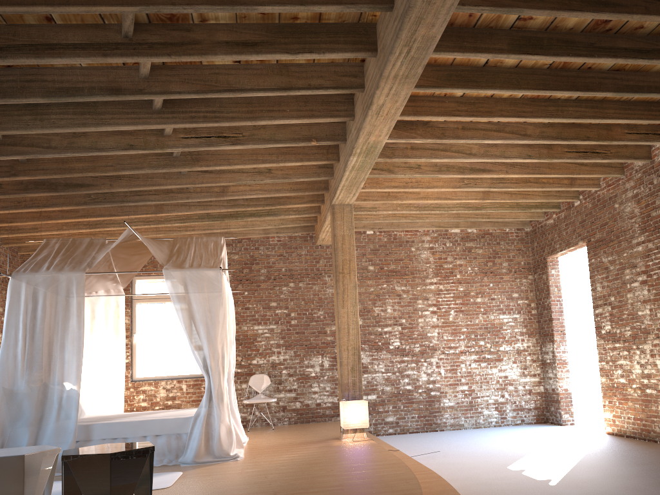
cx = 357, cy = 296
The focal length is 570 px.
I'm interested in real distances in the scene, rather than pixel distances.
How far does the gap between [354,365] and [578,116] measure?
3943 mm

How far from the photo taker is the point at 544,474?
597 cm

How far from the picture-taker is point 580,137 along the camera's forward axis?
21.9 feet

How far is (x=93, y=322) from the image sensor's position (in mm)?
7881

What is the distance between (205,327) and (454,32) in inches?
154

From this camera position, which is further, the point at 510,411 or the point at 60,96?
the point at 510,411

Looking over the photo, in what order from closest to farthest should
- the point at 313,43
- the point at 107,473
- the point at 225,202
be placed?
the point at 107,473, the point at 313,43, the point at 225,202

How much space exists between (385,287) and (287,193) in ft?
10.4

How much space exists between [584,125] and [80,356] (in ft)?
20.5

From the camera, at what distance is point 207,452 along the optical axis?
6044mm

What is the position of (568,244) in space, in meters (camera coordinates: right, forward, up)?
(3.53, 9.58, 0.88)

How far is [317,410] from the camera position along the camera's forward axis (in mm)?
9880

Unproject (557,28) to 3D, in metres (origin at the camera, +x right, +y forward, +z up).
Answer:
(1.65, 4.73, 2.23)

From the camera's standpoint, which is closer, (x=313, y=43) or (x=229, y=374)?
(x=313, y=43)

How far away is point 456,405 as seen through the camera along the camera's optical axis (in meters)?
10.3

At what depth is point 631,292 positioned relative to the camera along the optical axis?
7.97 meters

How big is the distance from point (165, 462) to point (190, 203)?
3804mm

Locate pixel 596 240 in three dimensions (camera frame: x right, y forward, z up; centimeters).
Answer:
(367, 877, 87)

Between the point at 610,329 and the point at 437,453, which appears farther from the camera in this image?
the point at 610,329

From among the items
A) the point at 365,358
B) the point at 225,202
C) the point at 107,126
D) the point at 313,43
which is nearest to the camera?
the point at 313,43

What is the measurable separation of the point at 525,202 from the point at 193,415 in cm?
644

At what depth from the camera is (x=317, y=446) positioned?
6844 mm

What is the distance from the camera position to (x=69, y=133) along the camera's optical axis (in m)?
5.74
